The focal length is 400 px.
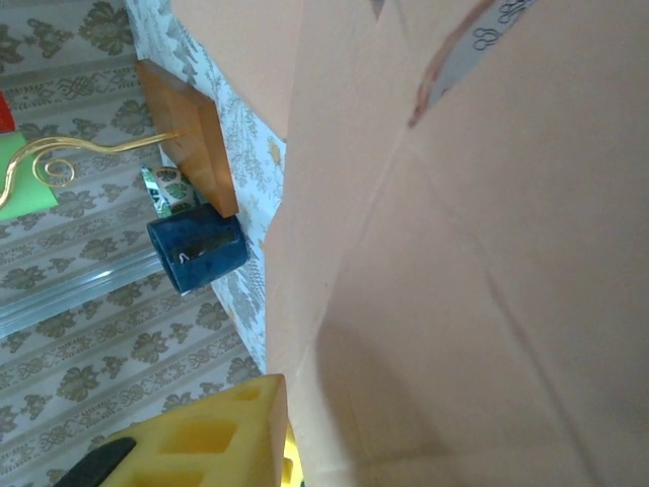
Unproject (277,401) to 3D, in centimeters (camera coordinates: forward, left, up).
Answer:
(7.9, 1.0, -3.1)

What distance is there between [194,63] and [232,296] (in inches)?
15.57

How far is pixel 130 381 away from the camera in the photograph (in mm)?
753

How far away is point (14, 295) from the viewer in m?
0.751

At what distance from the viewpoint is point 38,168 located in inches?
15.40

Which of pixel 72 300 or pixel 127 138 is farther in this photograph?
pixel 72 300

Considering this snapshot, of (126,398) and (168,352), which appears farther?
(168,352)

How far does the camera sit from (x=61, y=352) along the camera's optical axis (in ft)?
2.497

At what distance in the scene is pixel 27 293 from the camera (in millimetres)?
768

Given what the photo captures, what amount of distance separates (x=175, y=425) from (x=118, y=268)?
88.3 centimetres

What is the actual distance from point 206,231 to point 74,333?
0.562 m

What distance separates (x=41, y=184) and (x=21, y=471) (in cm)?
54.9

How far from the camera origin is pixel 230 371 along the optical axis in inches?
31.26

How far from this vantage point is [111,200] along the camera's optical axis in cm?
71.4

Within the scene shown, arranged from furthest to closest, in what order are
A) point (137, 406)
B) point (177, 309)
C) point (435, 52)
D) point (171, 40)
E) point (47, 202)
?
1. point (177, 309)
2. point (137, 406)
3. point (47, 202)
4. point (171, 40)
5. point (435, 52)

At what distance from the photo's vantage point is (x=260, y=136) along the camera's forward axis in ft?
0.986

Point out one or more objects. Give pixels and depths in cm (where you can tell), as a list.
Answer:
- paper box (477,264)
- blue mug (199,251): 40.2 cm

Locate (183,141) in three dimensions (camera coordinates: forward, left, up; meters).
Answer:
(0.430, 0.157, 0.111)
